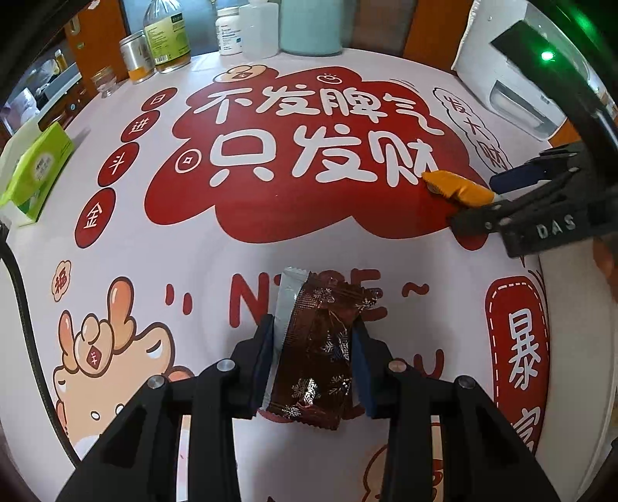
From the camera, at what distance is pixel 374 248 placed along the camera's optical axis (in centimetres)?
15.0

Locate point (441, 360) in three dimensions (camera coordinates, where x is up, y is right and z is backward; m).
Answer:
(-0.062, 0.085, -0.123)

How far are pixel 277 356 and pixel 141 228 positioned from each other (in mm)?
138

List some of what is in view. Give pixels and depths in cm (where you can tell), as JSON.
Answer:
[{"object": "white cabinet", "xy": [513, 100]}, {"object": "white plastic bottle", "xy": [257, 27]}, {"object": "brown snack packet", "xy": [317, 347], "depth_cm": 10.1}, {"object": "pale teal canister", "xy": [311, 27]}, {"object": "printed tablecloth", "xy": [154, 247], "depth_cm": 14.2}, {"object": "smaller white labelled jar", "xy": [229, 28]}]

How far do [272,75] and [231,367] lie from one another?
33.0 cm

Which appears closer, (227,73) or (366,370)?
(366,370)

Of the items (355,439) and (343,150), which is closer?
(355,439)

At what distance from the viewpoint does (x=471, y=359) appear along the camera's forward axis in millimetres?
123

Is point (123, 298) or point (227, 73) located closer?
point (123, 298)

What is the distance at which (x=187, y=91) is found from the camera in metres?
0.228

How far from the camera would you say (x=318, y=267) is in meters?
0.143

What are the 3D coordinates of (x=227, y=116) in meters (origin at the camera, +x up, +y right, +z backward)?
(0.149, -0.082, -0.200)

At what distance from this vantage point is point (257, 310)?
131 mm

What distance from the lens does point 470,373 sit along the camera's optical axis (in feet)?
0.391

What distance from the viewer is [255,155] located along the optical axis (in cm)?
17.7

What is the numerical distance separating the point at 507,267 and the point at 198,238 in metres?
0.246

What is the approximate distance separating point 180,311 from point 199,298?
1.5 centimetres

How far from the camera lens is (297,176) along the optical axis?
169 millimetres
